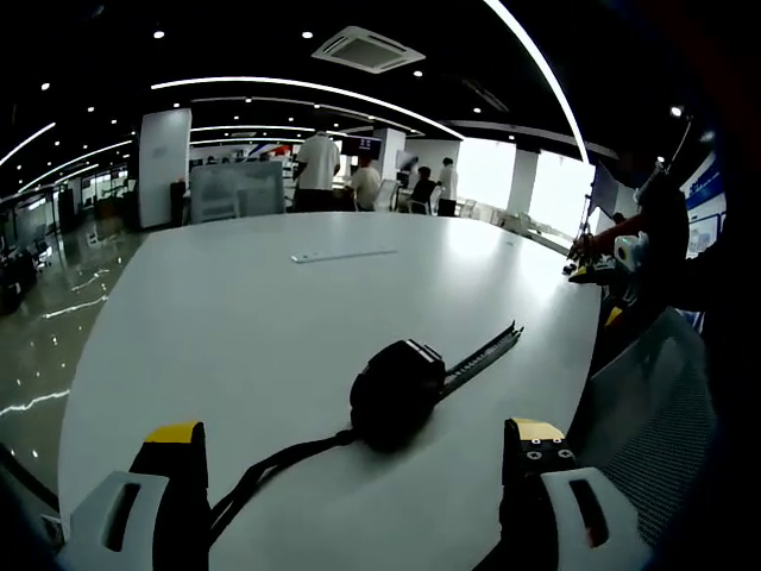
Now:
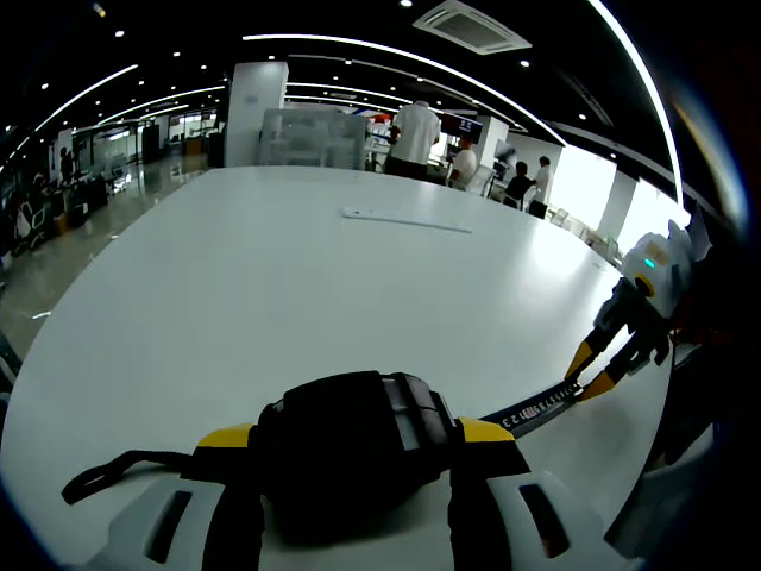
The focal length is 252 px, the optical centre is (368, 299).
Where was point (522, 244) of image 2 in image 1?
[443, 246]
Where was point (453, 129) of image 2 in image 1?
[353, 149]
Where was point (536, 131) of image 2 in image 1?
[434, 133]
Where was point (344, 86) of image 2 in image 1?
[244, 124]
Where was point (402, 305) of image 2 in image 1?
[378, 316]
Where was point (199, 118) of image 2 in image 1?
[108, 177]
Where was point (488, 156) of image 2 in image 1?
[389, 168]
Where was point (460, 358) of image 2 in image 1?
[429, 337]
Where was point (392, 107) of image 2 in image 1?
[291, 137]
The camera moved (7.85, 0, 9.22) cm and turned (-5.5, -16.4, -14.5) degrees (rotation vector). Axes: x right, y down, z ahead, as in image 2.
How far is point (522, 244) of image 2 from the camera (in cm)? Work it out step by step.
In image 1: (443, 246)
Lens distortion: too large to triangulate
Depth ~ 50.3 cm
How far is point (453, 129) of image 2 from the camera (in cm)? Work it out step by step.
In image 1: (353, 149)
Lens distortion: too large to triangulate
Depth ~ 473.4 cm
